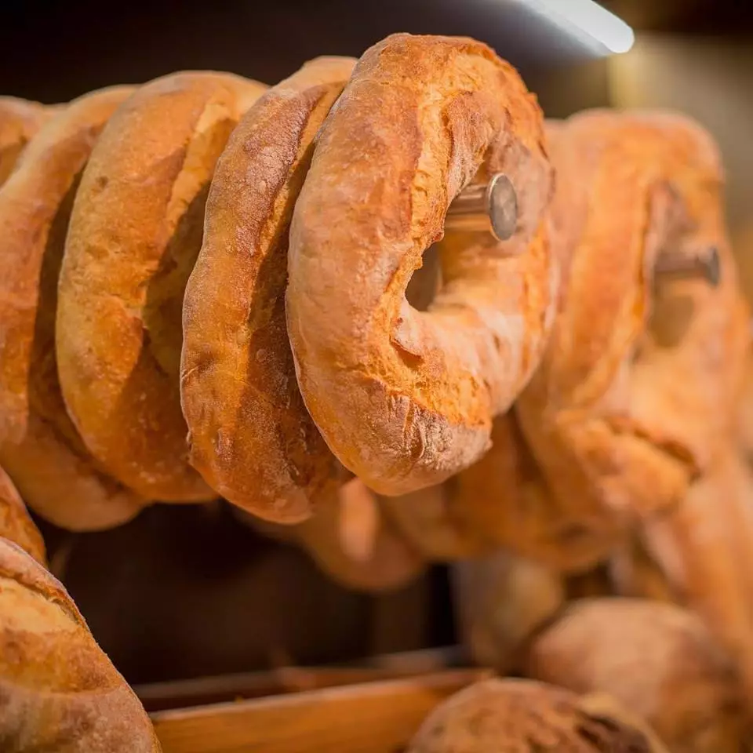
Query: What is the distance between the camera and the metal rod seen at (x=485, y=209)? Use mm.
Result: Close to 796 millimeters.
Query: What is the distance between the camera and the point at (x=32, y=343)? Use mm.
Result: Close to 796 millimeters.
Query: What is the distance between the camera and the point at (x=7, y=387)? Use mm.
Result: Close to 784 millimeters.
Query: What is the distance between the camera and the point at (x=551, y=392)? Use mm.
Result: Close to 950 millimeters.
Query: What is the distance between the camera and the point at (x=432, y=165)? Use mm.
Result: Close to 715 millimeters.
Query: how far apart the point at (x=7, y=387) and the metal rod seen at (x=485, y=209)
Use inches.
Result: It comes to 11.4 inches.
